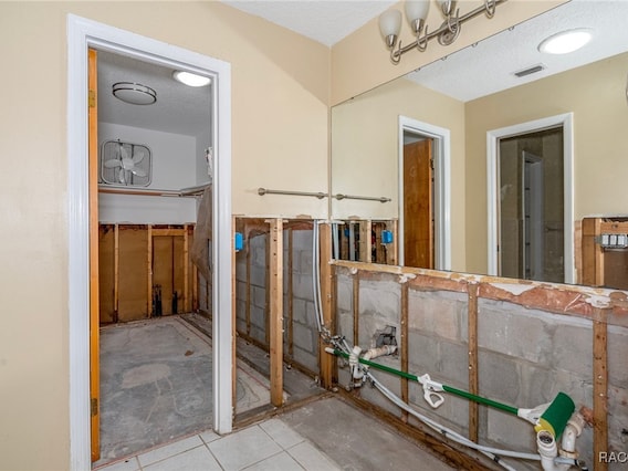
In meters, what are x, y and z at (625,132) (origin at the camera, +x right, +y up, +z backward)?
(1.13, 0.38, -1.18)

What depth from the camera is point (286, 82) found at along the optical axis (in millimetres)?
2257

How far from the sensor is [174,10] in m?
1.83

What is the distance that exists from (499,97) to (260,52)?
4.71 ft

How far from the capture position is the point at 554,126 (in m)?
1.37

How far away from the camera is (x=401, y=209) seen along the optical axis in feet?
6.98

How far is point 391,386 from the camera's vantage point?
6.70ft

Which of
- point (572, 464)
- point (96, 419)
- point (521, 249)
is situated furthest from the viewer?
point (96, 419)

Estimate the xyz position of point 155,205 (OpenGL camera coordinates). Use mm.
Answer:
(-2180, 421, -4747)

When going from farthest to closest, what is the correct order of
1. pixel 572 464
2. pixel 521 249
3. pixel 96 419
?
pixel 96 419
pixel 521 249
pixel 572 464

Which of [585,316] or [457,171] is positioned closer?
[585,316]

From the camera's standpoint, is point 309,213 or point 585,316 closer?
point 585,316

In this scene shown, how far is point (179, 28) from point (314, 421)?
238cm

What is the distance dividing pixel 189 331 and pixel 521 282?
366 centimetres

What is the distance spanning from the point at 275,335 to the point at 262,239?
107 cm

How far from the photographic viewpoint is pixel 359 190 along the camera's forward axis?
2348 millimetres

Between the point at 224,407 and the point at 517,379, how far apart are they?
5.09ft

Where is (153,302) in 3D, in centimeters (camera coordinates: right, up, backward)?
(-216, -90, -463)

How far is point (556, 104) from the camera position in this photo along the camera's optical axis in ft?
4.50

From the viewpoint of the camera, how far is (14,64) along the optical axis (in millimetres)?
1488

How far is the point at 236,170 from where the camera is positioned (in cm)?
204

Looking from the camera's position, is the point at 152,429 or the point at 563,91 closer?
the point at 563,91

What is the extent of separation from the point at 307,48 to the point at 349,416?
2473 millimetres
